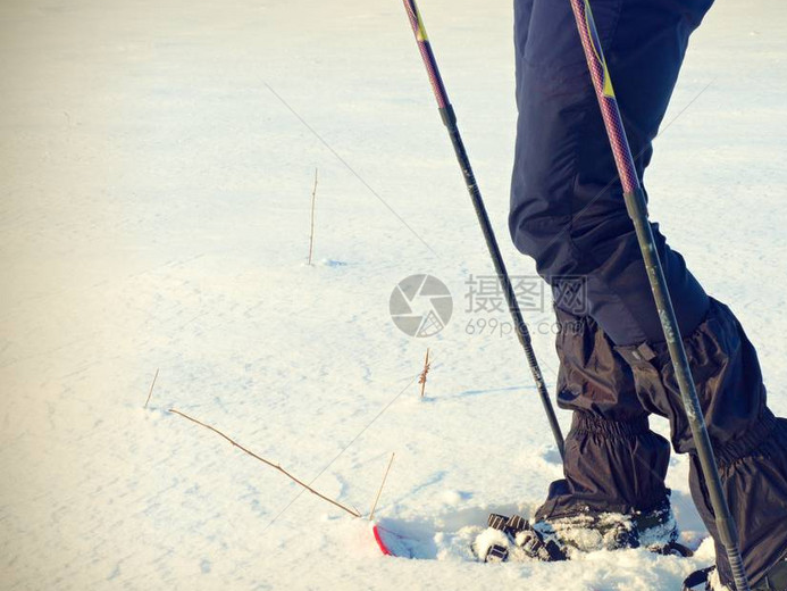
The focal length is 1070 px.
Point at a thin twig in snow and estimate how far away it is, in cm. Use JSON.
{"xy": [267, 463], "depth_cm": 157.0}
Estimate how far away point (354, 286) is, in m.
2.145
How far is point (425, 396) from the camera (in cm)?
178.1
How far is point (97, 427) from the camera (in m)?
1.677
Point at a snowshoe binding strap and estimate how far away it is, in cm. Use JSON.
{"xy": [521, 540], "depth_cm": 147.4}
